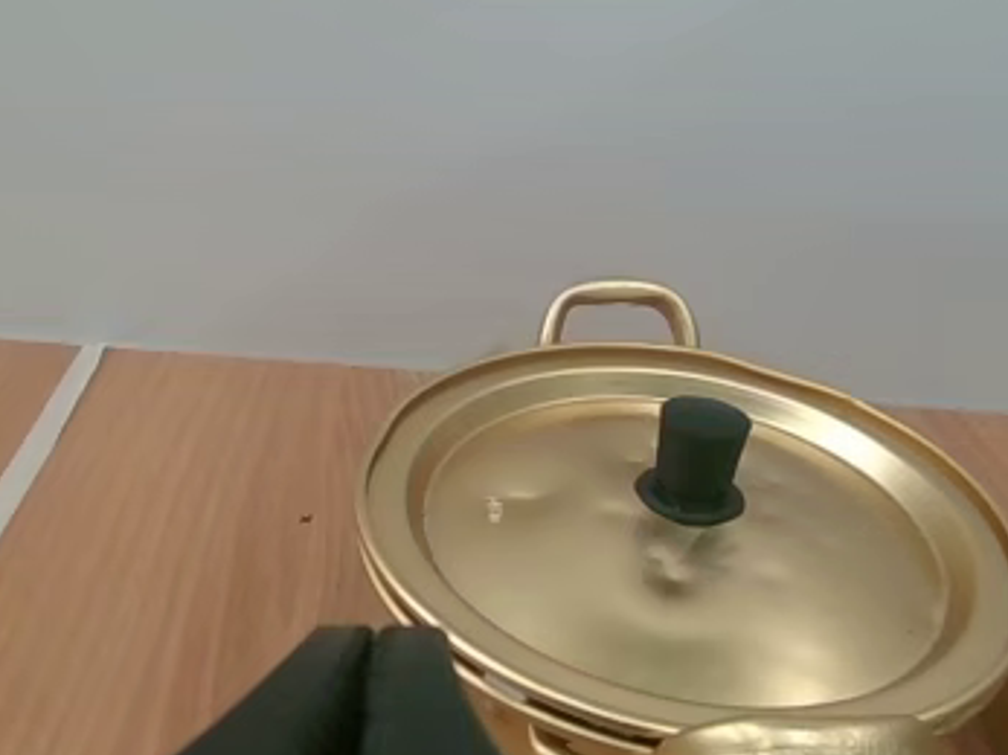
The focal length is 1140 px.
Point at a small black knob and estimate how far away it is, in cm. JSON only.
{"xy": [689, 486], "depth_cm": 27.6}
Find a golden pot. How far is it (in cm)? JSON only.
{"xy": [721, 599], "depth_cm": 25.5}
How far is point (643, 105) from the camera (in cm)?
43.9
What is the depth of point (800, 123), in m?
0.443
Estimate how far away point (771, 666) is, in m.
0.241
